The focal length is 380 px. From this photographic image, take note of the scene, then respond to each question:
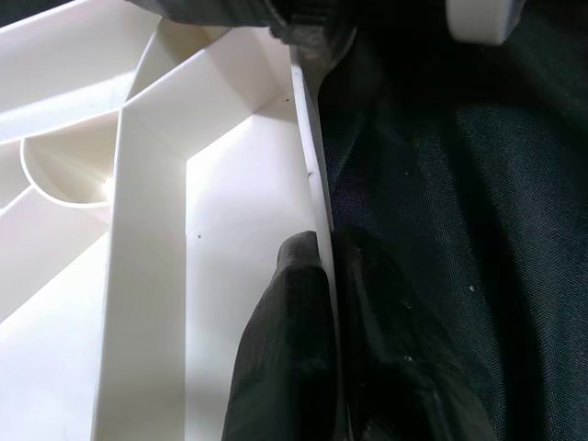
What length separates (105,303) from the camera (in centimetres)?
9.5

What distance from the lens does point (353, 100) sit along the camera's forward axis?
11.9cm

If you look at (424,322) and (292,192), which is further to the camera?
(292,192)

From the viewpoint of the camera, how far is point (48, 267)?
147 millimetres

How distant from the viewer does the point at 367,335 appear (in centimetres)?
6.0

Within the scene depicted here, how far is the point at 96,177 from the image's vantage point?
142 millimetres

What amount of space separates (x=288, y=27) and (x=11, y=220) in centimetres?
11.7

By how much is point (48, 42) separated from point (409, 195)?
0.162 m

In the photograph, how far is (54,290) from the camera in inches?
5.87

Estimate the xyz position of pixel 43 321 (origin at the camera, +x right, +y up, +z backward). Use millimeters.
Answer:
(-100, -40, -146)

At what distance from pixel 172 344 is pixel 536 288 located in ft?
0.336

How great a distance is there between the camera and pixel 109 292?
0.318 ft

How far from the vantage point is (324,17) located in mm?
76

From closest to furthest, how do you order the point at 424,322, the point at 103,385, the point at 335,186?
the point at 424,322
the point at 103,385
the point at 335,186

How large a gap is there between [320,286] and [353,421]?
0.077ft

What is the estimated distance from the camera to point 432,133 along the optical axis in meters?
0.112

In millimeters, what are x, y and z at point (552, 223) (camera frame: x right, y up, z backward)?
(66, -1, -96)

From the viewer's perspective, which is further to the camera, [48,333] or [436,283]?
[48,333]

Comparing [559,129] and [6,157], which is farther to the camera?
[6,157]

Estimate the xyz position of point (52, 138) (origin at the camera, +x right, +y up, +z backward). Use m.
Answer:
(-0.087, 0.029, -0.132)

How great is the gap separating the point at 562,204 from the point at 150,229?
0.120 metres

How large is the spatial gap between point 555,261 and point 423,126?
0.051 metres

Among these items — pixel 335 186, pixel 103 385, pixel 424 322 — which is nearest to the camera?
pixel 424 322
